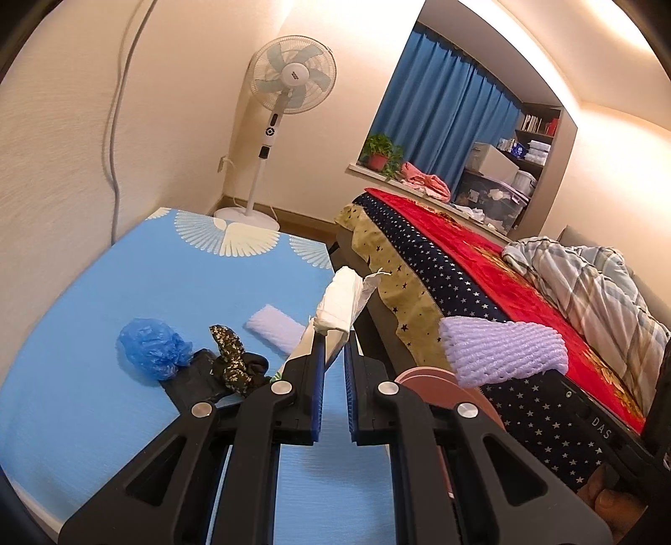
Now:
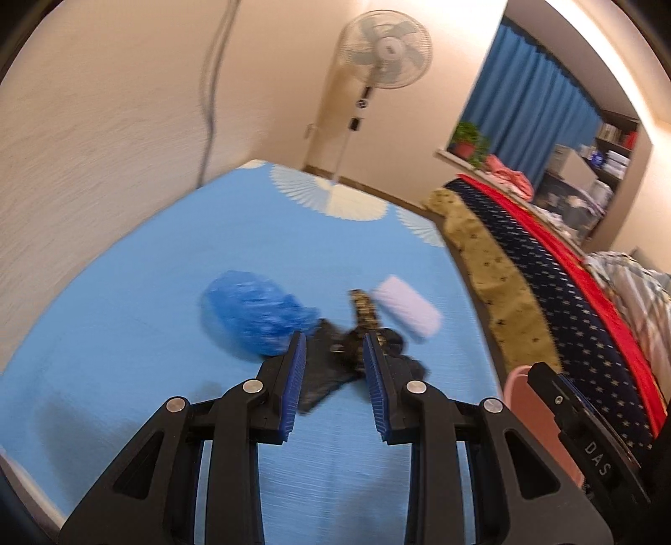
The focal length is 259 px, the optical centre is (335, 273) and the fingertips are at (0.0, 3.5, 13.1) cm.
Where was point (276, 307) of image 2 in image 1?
[163, 344]
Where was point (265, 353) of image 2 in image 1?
[159, 379]
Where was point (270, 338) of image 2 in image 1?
[159, 367]
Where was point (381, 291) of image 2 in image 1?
[254, 321]
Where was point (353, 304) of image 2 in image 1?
[213, 336]
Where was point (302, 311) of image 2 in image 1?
[182, 345]
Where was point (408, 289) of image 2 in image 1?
[282, 315]
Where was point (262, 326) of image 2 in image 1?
[152, 359]
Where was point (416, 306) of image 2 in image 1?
[287, 330]
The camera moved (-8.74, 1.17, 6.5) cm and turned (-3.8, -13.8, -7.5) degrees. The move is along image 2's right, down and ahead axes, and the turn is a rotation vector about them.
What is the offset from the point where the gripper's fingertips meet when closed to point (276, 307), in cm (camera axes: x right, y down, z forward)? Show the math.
Match in image 1: (163, 344)
Lens distortion: too large to triangulate
Depth ≈ 21.0 cm
Right of the camera = (x − centre x) × depth ÷ focal length = (276 − 335) × 21.0 ÷ 259 = -4.8 cm
Down from the camera = (y − centre y) × depth ÷ focal length = (307 − 273) × 21.0 ÷ 259 = 2.8 cm
Offset = (right, down, depth) − fingertips = (-4.8, 2.8, 21.0) − (0.0, 3.5, 13.1) = (-4.8, -0.7, 7.9) cm
Would the fingertips close on that exact spot? no
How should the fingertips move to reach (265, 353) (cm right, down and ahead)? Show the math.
Match in image 1: (159, 379)
Lens distortion: too large to triangulate
Depth ≈ 19.5 cm
Right of the camera ≈ -5.7 cm
Down from the camera ≈ 6.4 cm
Offset = (right, down, depth) − fingertips = (-5.7, 6.4, 19.5) − (0.0, 3.5, 13.1) = (-5.7, 2.9, 6.4) cm
Would the fingertips close on that exact spot? no
